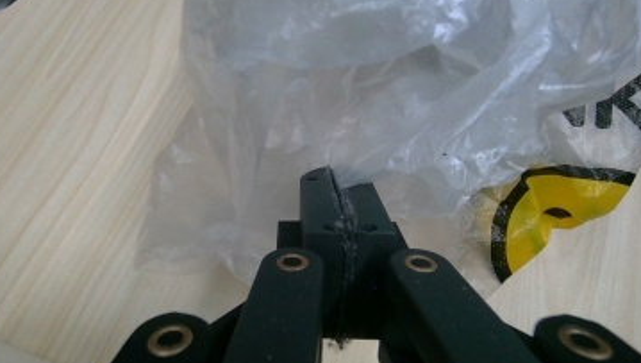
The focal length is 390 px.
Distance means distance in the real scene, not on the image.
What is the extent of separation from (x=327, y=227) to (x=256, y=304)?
0.091 ft

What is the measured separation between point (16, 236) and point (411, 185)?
0.765 feet

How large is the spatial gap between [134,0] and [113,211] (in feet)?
0.574

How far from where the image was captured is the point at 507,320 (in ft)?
0.682

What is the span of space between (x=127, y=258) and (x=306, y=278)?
185 millimetres

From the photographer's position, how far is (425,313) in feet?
0.198

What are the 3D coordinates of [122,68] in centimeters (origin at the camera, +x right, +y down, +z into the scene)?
(-14.2, -8.1, 26.8)

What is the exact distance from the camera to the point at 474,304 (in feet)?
0.207

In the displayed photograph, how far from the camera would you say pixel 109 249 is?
0.219m

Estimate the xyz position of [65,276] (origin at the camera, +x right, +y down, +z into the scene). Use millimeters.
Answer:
(-146, 54, 212)

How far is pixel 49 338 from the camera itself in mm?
200

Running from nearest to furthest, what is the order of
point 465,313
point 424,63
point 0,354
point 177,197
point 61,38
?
point 465,313, point 424,63, point 0,354, point 177,197, point 61,38

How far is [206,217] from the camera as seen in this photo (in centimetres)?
22.3

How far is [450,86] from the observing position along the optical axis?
118 mm

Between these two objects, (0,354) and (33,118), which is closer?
(0,354)

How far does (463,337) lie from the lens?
2.19 inches

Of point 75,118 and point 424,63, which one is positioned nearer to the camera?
point 424,63
